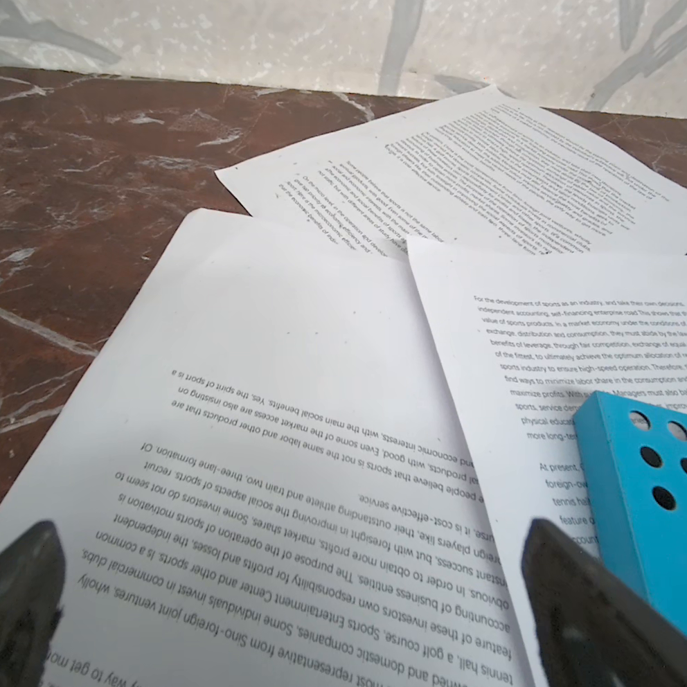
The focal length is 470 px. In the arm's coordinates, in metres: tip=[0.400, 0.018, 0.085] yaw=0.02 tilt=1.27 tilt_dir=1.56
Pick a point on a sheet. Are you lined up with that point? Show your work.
Sheet: at (477, 171)
Spot straight below the gripper: (270, 636)
Gap right in the picture ≈ 0.142 m
Gap up in the picture ≈ 0.254 m
Picture right, in the arm's axes = (cos(yaw), sin(yaw)) = (cos(0.02), sin(0.02)) = (1.000, 0.020)
Picture up, in the arm's axes = (-sin(yaw), cos(yaw)) = (-0.020, 1.000)
Move = gap right × picture right + gap up × picture up = 0.142 × (1.000, 0.020) + 0.254 × (-0.020, 1.000) = (0.137, 0.257) m
New position = tip + move = (0.400, 0.018) + (0.137, 0.257) = (0.537, 0.275) m
Length of the move = √(0.137² + 0.257²) = 0.291 m
Lined up (within 0.02 m)? 0.291 ≥ 0.02, so no
